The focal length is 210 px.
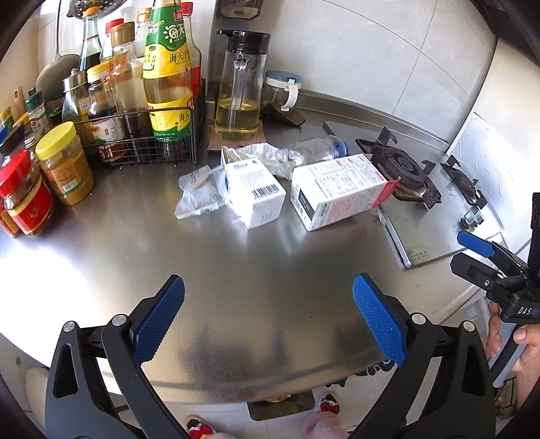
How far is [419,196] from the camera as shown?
0.351m

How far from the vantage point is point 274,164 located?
0.954 ft

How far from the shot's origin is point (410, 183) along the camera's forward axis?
0.356 metres

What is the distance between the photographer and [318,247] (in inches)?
9.62

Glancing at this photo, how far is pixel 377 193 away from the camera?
0.243 meters

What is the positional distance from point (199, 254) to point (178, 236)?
3.5cm

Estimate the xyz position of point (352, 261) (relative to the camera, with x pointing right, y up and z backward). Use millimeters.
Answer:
(103, -55, -241)

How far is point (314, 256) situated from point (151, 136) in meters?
0.268

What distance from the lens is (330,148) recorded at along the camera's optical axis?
10.91 inches

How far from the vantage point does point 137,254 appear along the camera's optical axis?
19.4 cm

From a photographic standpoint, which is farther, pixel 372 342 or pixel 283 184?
pixel 283 184

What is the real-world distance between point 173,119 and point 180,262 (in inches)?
7.26

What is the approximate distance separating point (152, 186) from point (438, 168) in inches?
30.29

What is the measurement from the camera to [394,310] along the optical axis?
70mm

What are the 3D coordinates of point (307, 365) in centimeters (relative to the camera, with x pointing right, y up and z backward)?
(3.6, -14.0, -15.7)

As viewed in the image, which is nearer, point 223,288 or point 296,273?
point 223,288

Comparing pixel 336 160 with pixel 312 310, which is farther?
pixel 336 160

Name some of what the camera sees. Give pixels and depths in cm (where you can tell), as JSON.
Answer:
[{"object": "crinkled clear wrapper", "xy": [198, 194]}, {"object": "wire rack", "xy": [141, 141]}, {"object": "brushed steel counter", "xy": [236, 263], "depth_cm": 21.3}, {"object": "plastic bottle", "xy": [317, 148], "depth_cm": 26.6}, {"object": "small white box", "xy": [255, 192], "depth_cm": 21.8}, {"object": "white carton", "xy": [335, 190], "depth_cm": 21.8}]
